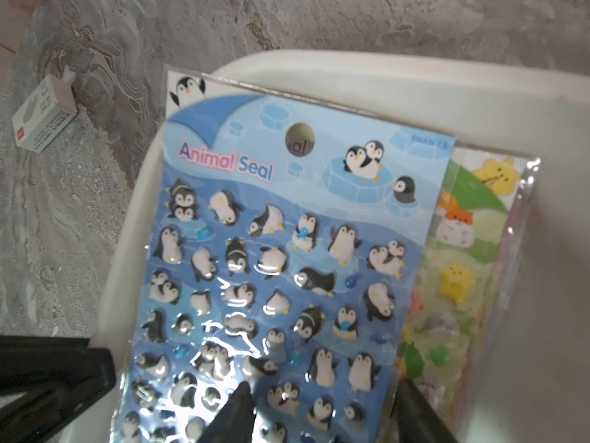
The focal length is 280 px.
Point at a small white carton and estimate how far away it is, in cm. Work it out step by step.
Location: (46, 113)
Edges: (18, 145), (69, 85)
Size in pixels = sqrt((69 - 18)^2 + (145 - 85)^2) = 79 px
Physical size ≈ 6.5 cm
Distance = focal length * physical size / size in pixels = 280 * 6.5 / 79 = 23.0 cm
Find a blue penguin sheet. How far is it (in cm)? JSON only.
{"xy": [281, 252], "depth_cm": 9.0}
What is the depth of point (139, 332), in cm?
9.8
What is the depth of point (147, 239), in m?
0.098
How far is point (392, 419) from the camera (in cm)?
8.7
